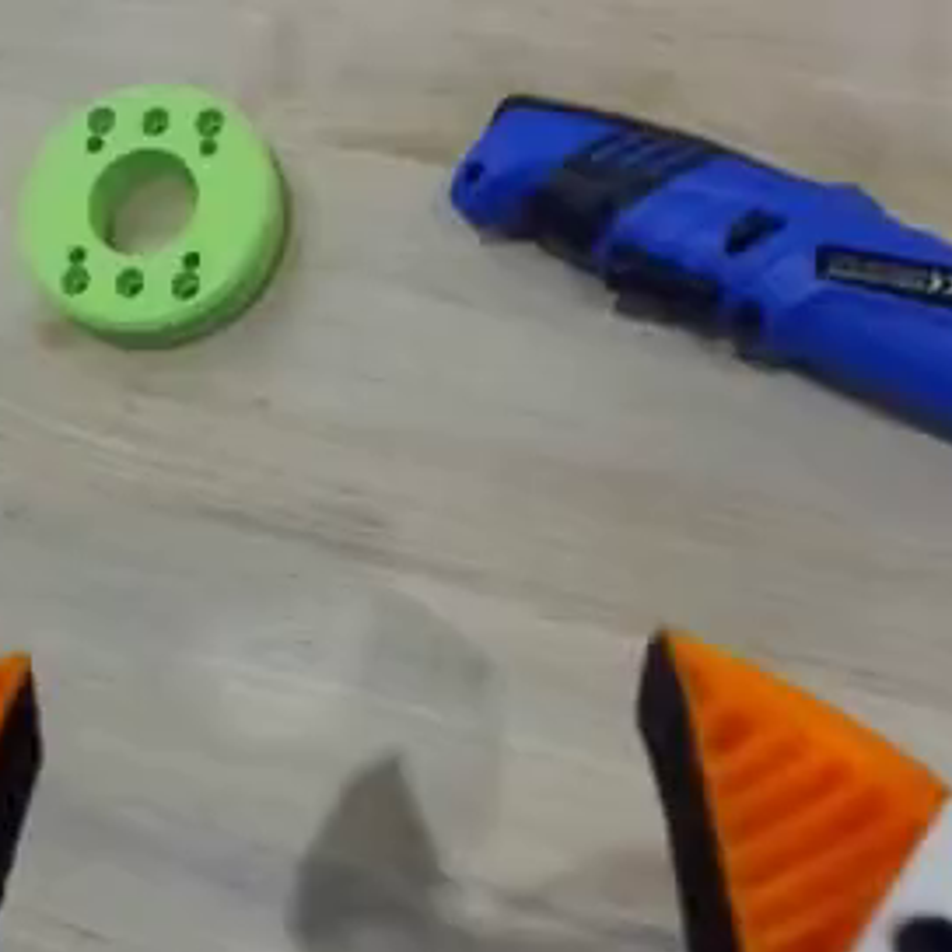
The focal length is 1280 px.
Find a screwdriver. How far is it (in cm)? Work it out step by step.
Pixel: (810, 271)
Edge pixels: (812, 378), (883, 206)
Size in the image = √((883 − 812)² + (378 − 206)²) = 186 px
Physical size ≈ 5.1 cm
Distance from the camera = focal length × physical size / size in the image = 1280 × 5.1 / 186 = 35.1 cm
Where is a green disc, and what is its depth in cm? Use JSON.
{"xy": [155, 215], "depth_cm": 44.4}
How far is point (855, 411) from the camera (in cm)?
38.9
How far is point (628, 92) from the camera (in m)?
0.42
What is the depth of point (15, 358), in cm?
44.9
